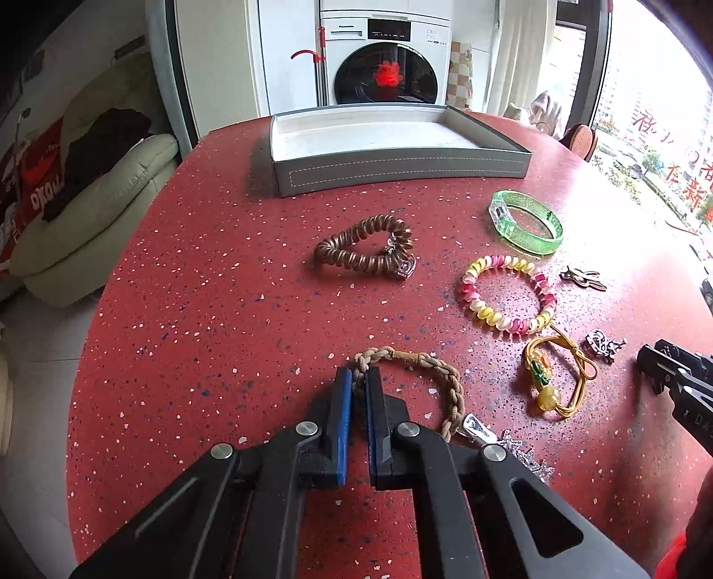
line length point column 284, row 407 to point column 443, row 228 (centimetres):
16.8
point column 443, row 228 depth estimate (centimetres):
20.2
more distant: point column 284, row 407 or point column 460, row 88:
point column 460, row 88
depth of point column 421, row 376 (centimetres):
13.2
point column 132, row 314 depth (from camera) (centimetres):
15.8
